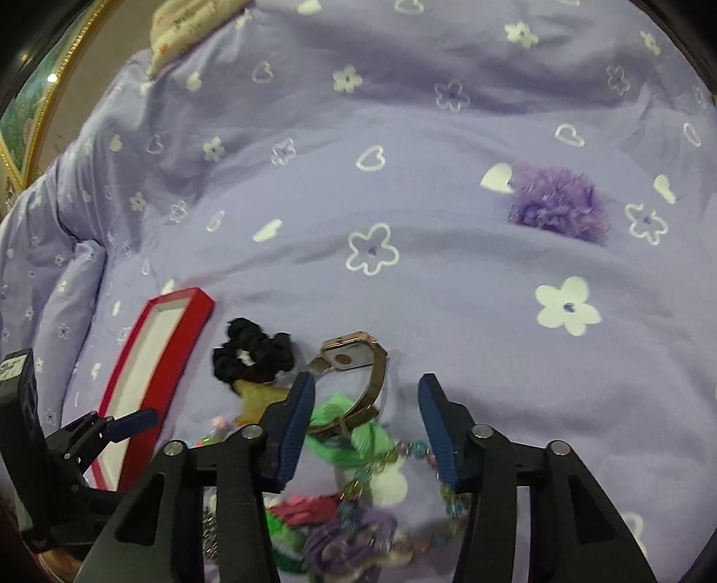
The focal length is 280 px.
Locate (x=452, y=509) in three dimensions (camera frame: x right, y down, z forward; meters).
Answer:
(0.042, 0.097, 0.101)

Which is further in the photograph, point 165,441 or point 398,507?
point 165,441

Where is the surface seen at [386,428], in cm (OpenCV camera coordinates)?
(1.2, 6.5, 13.7)

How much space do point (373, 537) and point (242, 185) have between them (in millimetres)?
442

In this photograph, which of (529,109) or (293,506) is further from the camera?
(529,109)

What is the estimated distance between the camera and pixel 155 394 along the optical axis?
0.201 meters

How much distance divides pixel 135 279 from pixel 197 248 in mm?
260

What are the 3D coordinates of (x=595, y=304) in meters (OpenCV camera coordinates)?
(0.138, -0.002, 0.121)

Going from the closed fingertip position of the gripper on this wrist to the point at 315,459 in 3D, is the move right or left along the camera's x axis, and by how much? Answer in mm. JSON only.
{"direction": "left", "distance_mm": 30}

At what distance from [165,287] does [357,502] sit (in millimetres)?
444

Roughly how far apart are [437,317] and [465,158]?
0.182 meters

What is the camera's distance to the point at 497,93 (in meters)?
0.225

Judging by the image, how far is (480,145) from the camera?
233 millimetres

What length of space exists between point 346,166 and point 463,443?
30.7cm

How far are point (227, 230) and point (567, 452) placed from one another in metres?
0.395

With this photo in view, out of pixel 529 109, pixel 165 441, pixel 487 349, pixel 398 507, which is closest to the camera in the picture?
pixel 398 507

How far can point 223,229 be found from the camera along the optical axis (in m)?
0.337

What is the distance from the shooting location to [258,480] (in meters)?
0.063

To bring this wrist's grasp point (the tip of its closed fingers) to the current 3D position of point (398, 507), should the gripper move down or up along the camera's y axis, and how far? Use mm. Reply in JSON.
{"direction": "down", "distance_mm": 64}

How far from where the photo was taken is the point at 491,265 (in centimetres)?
16.5

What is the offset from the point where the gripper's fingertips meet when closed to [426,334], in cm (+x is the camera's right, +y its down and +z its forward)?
(3.5, -2.0, 2.9)

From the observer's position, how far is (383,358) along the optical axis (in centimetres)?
14.9

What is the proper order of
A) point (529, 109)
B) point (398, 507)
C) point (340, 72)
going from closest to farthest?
1. point (398, 507)
2. point (529, 109)
3. point (340, 72)

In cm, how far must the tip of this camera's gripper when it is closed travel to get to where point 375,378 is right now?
1.3

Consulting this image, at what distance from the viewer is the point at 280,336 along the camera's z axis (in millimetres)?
180

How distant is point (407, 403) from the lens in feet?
0.462
